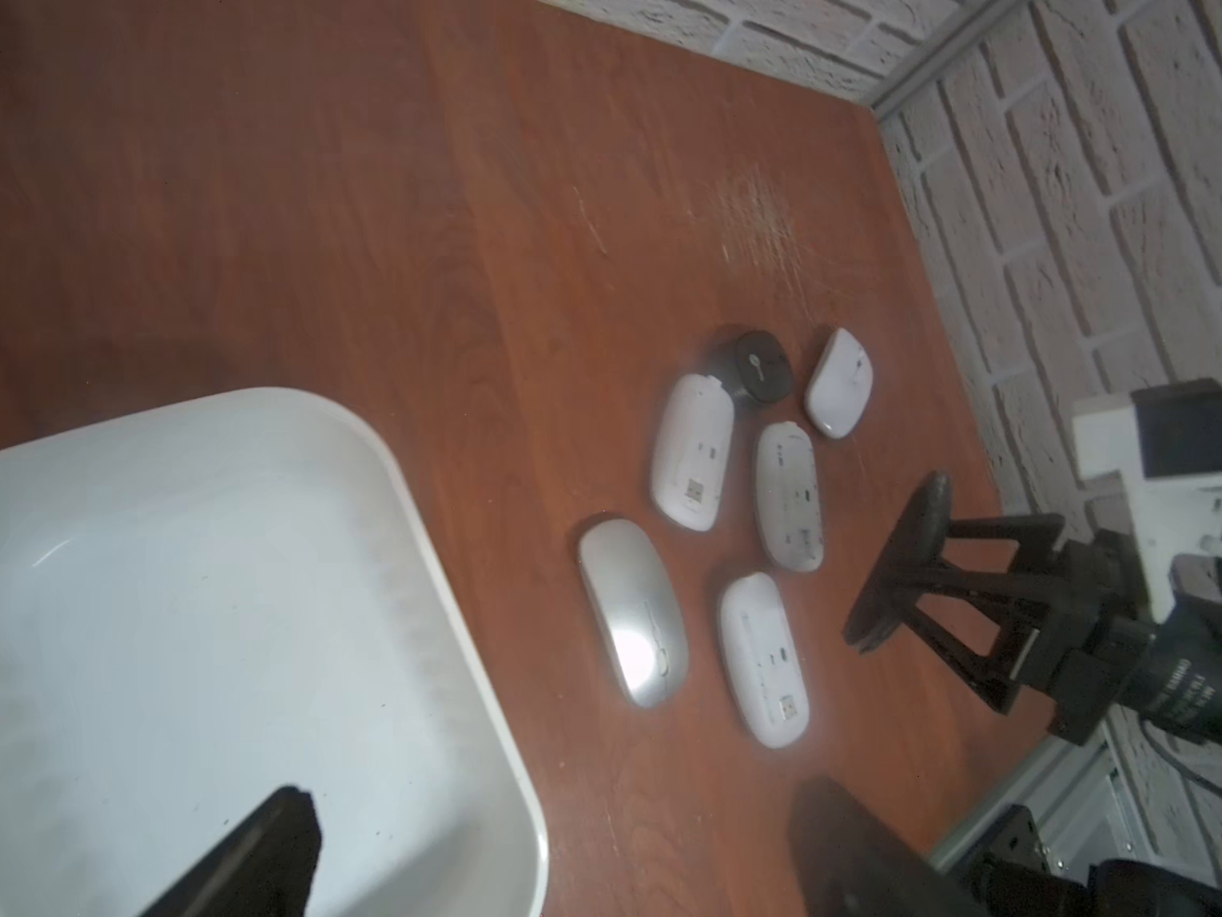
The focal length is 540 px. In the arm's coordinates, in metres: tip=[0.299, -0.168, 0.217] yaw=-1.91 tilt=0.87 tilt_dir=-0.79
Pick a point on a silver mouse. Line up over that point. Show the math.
Silver mouse: at (633, 597)
Where the gripper would land: (374, 712)
Error right in the picture ≈ 0.146 m
Error up in the picture ≈ 0.057 m
Picture right, in the arm's axes = (cos(yaw), sin(yaw)) = (cos(-1.91), sin(-1.91)) = (-0.333, -0.943)
Picture up, in the arm's axes = (-sin(yaw), cos(yaw)) = (0.943, -0.333)
Move = error right × picture right + error up × picture up = 0.146 × (-0.333, -0.943) + 0.057 × (0.943, -0.333) = (0.005, -0.157) m
New position = tip + move = (0.299, -0.168) + (0.005, -0.157) = (0.304, -0.325) m
Length of the move = √(0.005² + (-0.157)²) = 0.157 m
Lined up before the move (within 0.02 m)? 0.157 ≥ 0.02, so no
